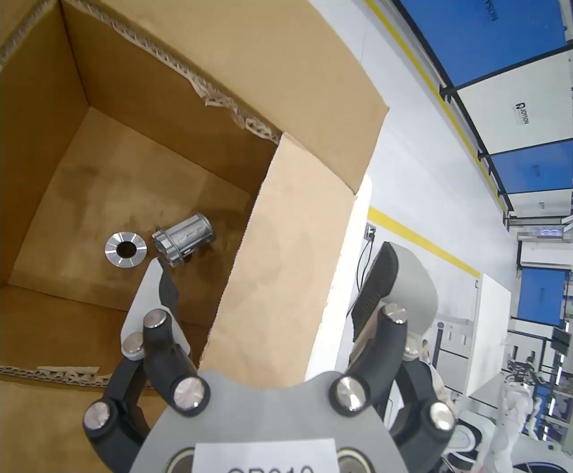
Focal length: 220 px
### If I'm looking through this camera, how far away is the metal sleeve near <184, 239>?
0.269 m

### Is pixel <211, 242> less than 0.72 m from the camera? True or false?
true

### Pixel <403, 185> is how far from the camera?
1.687 m

